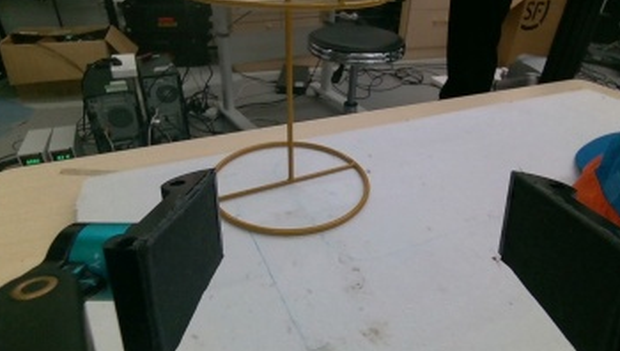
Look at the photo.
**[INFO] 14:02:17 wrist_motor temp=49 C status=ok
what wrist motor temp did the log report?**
The log reported a wrist motor temperature of 49 C.

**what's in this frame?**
A gripper's two black jaws are open over a white-covered table with a gold wire stand on it, and a cluttered lab is behind.

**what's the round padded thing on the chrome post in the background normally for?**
Sitting on

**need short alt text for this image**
Wrist-camera view of a workshop tabletop

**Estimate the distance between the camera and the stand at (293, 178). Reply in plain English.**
The stand at (293, 178) lies at roughly 39.2 cm from the camera.

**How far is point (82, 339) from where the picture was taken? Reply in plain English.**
The range from the camera to point (82, 339) is 5.1 cm.

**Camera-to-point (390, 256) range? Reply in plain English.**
The depth of point (390, 256) is 30.8 cm.

